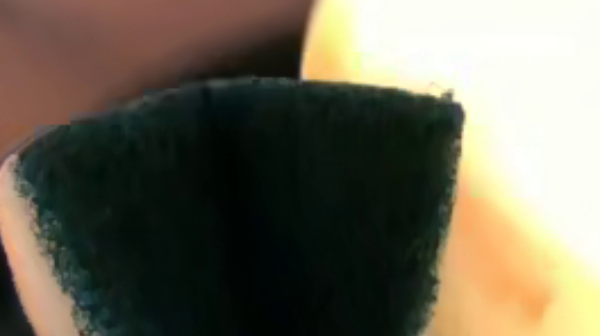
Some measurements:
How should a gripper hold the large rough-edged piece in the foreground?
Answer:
gently, by its opposite sides
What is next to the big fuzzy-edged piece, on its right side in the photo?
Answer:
a bright, glowing pale area
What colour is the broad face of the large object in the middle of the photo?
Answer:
very dark green, nearly black
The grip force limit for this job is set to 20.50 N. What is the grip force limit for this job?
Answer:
20.50 N
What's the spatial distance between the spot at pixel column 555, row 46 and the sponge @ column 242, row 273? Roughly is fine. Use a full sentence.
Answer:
As the crow flies, the spot at pixel column 555, row 46 to the sponge @ column 242, row 273 is 7 inches.
